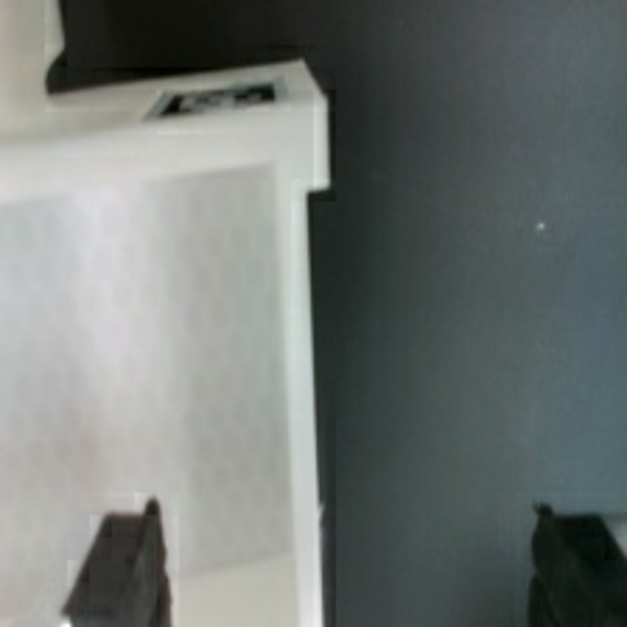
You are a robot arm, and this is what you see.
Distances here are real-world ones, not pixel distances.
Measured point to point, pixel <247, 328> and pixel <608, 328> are 0.11 m apart.
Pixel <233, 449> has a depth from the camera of 0.13 m.
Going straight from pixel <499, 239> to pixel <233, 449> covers 0.09 m.
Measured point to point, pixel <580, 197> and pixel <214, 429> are 0.11 m apart.
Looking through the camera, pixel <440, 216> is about 0.13 m away.
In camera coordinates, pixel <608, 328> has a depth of 0.14 m.
